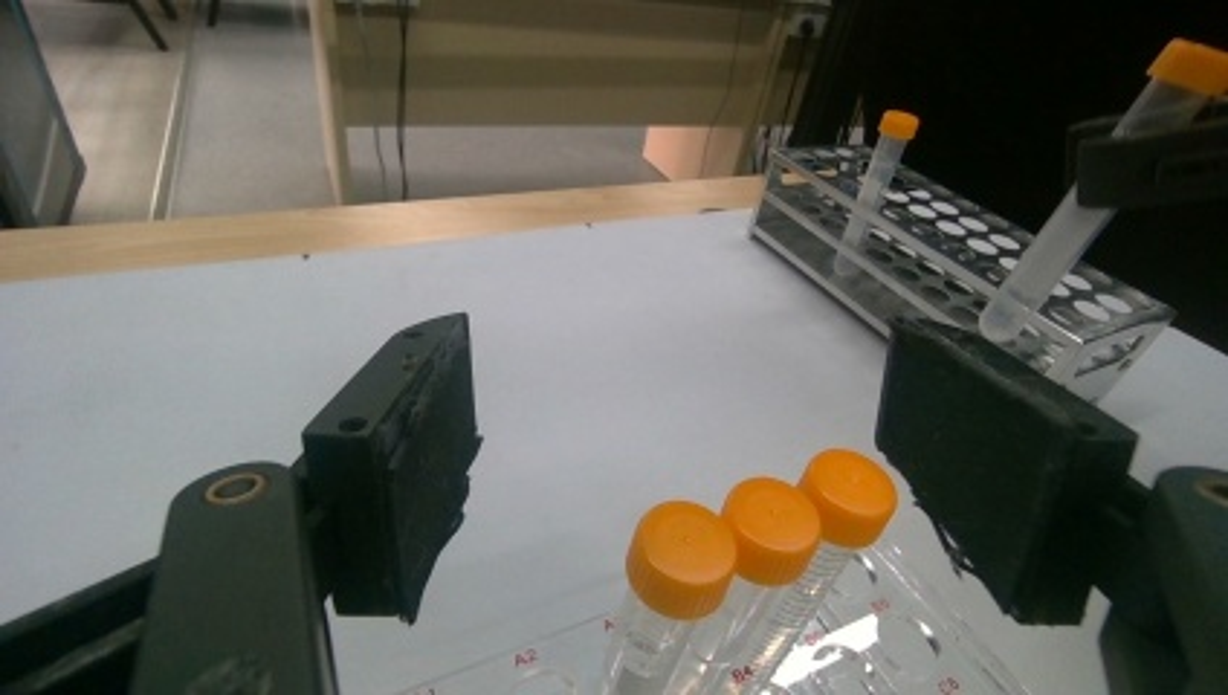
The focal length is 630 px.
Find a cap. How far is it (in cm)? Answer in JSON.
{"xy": [847, 485], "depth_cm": 14.2}
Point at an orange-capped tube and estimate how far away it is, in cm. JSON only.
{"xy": [684, 548], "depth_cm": 12.1}
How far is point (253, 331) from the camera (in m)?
0.33
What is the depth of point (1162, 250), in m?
0.98
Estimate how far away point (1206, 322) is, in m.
0.94
